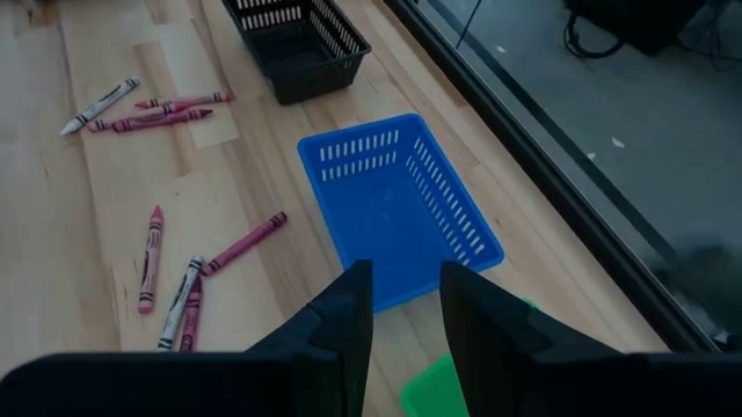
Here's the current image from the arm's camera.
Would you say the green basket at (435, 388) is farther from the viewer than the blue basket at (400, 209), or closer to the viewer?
closer

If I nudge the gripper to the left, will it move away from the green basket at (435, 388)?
Yes.

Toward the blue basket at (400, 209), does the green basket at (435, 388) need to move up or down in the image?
up

